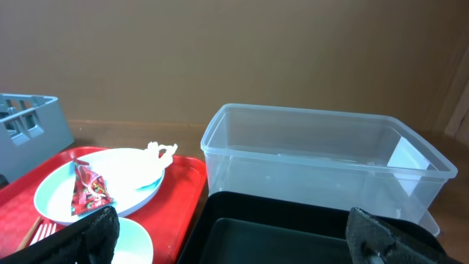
If this image were spun half a turn, would the gripper appear right of the red wrapper at x=91, y=197? -> no
Looking through the wrist camera, on which side of the gripper would you not find the red wrapper at x=91, y=197: right or left? -> right
